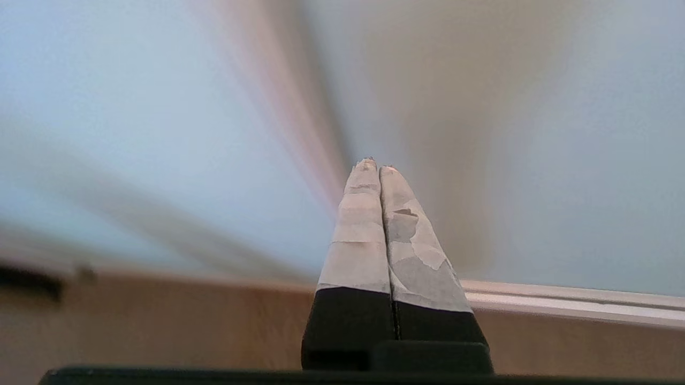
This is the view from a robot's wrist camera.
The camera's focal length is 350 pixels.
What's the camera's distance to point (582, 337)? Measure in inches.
Approx. 31.2 in
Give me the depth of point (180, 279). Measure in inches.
Approx. 39.8 in
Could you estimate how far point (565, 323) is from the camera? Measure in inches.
Approx. 31.7 in
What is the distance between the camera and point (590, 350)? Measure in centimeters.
Approx. 77.8 cm
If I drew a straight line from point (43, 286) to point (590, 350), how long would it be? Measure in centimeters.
Approx. 152.7 cm
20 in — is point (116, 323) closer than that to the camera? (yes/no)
No
